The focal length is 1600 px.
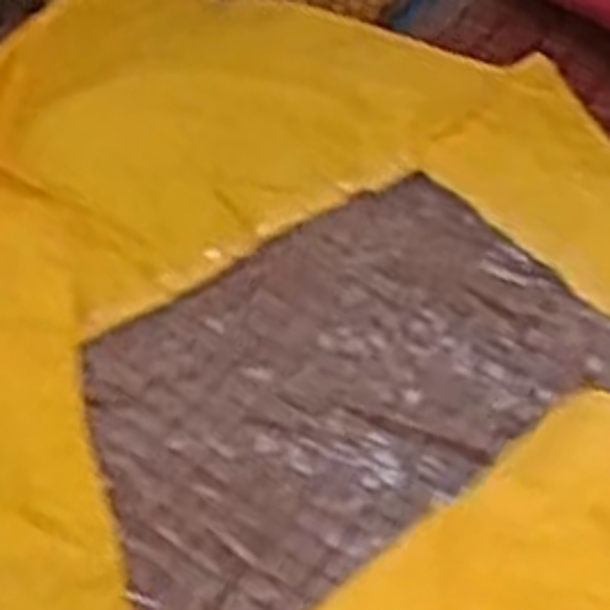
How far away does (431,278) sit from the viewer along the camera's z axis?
950 millimetres

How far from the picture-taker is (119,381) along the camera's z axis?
0.888m

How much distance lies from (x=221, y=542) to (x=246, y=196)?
9.84 inches

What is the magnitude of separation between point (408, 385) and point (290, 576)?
0.466 feet

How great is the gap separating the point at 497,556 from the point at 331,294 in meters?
0.290

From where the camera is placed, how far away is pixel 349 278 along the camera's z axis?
0.958 metres

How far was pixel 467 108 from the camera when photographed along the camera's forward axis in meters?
1.055

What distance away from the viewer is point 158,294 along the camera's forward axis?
3.058 feet

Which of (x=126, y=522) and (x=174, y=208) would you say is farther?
(x=174, y=208)

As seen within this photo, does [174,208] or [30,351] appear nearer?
[30,351]

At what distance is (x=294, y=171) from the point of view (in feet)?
3.308

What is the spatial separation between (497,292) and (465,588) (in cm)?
28.7

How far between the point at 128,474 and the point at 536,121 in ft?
1.230

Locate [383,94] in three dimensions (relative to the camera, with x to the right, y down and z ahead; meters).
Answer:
(0.053, -0.141, 1.072)

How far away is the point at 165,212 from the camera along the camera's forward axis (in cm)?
96.3

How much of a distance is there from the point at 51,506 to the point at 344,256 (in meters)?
0.259

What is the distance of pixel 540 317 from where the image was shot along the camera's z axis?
92.0 centimetres

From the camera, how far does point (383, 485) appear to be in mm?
851

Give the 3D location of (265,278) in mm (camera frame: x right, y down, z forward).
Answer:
(-24, -16, 958)

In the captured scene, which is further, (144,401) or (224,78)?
(224,78)

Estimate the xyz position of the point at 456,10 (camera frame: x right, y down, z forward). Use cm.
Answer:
(11.1, -21.7, 117.4)
